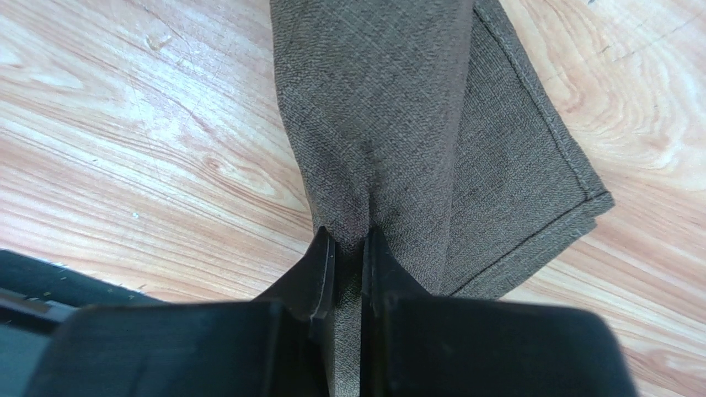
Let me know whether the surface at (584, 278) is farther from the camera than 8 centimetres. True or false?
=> True
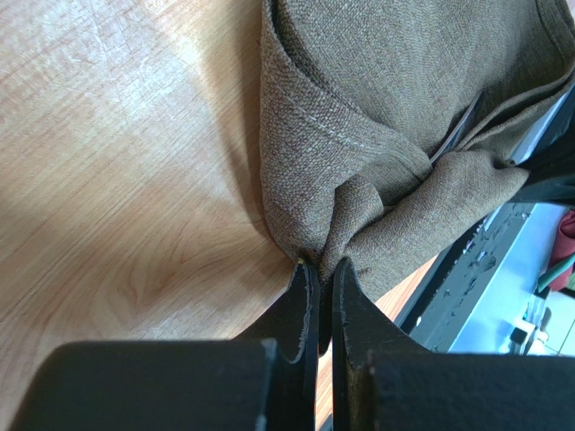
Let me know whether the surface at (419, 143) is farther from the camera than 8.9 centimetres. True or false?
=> True
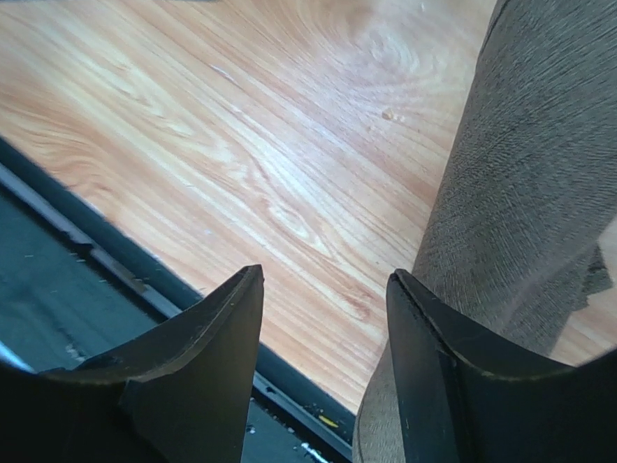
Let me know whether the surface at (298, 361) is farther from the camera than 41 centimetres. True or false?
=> False
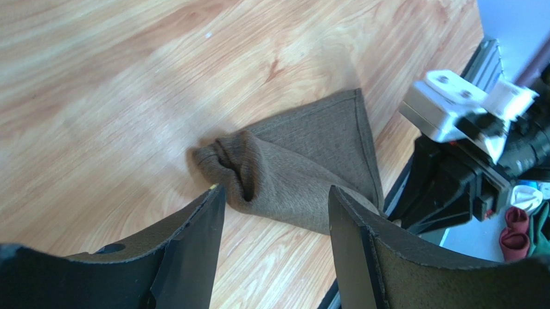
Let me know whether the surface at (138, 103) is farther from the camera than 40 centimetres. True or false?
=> False
